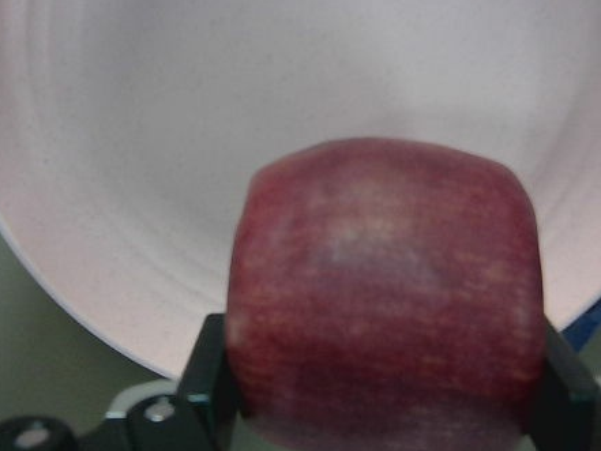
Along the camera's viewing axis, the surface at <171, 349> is 19.9 cm out.
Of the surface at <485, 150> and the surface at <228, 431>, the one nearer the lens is the surface at <228, 431>.
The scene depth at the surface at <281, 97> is 18.6 cm.
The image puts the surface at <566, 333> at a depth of 21.5 cm.
